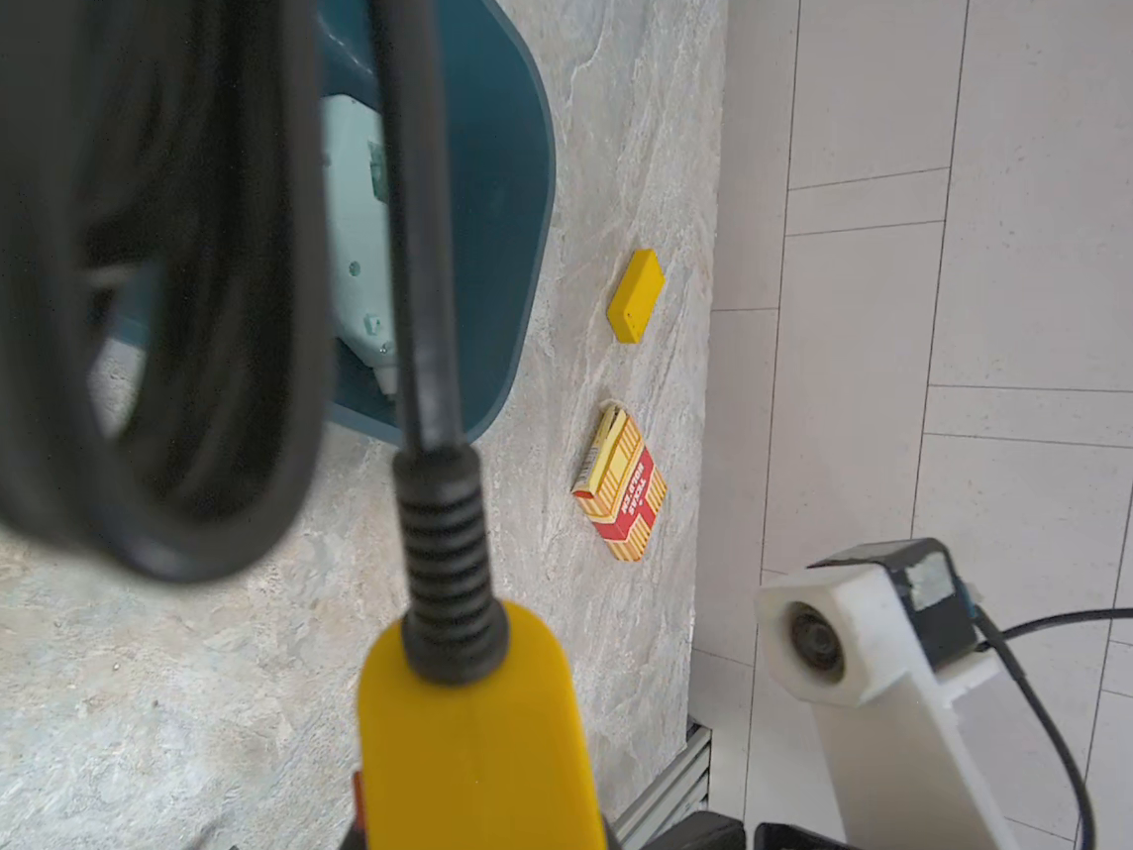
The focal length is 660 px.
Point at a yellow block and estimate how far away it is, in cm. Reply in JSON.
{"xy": [637, 292], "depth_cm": 46.6}
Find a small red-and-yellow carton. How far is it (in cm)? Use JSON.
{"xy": [617, 486], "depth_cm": 46.6}
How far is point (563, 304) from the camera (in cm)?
41.9
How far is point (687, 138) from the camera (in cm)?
52.7
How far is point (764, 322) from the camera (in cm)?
63.8
